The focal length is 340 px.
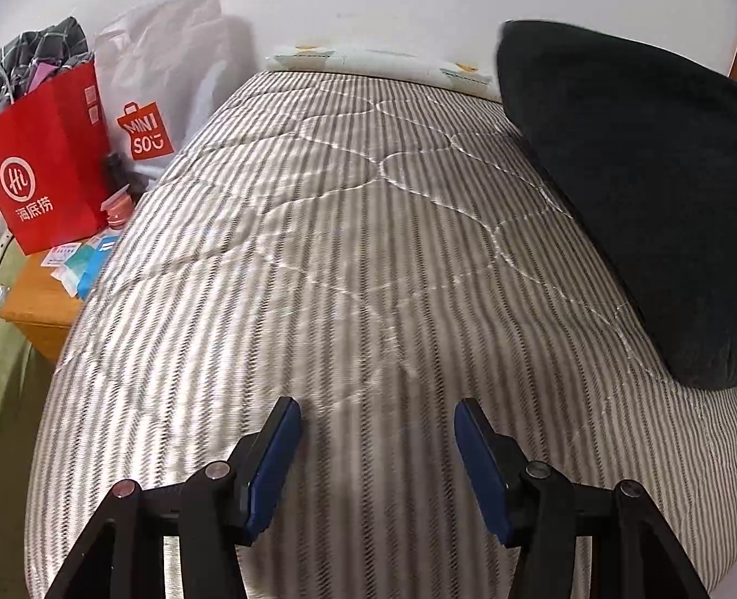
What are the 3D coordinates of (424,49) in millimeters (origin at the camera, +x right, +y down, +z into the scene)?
(84, -399, 419)

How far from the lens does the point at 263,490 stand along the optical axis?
7.1cm

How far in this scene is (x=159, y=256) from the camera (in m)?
0.164

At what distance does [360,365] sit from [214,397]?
6.2 cm

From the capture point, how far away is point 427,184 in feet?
0.781

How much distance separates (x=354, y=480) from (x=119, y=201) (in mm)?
523

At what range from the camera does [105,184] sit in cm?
37.7

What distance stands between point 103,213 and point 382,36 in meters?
0.508

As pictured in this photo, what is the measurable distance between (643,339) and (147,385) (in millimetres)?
282

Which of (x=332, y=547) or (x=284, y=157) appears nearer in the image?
(x=332, y=547)

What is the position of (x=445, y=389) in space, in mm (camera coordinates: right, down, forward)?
(32, 38, 135)

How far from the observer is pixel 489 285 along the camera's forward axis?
0.588 ft

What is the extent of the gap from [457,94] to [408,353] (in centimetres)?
46.1

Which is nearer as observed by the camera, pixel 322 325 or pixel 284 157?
pixel 322 325

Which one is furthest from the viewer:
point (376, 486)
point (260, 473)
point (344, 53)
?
point (344, 53)

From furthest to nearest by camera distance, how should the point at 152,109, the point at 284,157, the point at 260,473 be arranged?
the point at 152,109
the point at 284,157
the point at 260,473

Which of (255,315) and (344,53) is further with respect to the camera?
(344,53)

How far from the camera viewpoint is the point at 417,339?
0.149 m

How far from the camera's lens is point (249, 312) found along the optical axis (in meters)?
0.148

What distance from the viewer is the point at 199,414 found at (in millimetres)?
115

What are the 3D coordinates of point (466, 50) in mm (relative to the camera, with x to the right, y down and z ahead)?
(152, -405, 415)

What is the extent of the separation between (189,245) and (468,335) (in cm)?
15.9

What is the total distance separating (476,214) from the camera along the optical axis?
221 millimetres
